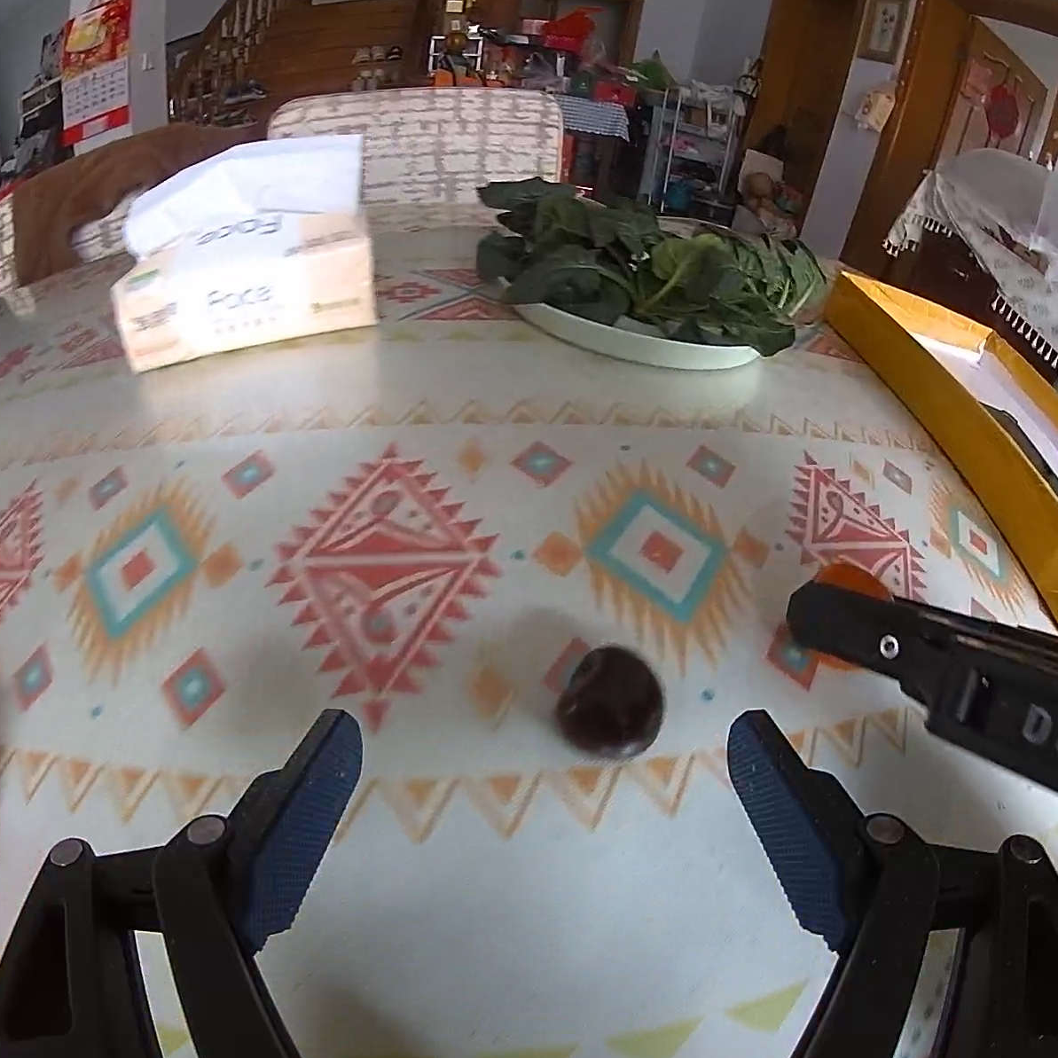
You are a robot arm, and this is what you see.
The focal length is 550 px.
The tissue box located at (259, 279) lies at roughly 21.0 centimeters from the camera.
The physical width of the dark round fruit located at (614, 700) comes out to 2.5 centimeters.
Measured from the camera, the dark round fruit located at (614, 700) is 12.4 centimeters away.
